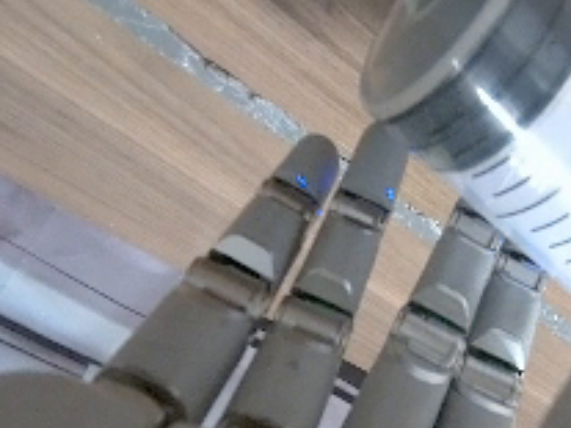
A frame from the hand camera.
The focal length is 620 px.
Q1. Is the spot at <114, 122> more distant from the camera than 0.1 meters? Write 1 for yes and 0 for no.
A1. 1

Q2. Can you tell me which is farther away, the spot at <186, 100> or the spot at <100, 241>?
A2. The spot at <100, 241>

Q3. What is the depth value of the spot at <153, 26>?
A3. 0.248 meters

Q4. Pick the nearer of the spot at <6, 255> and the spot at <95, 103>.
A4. The spot at <95, 103>

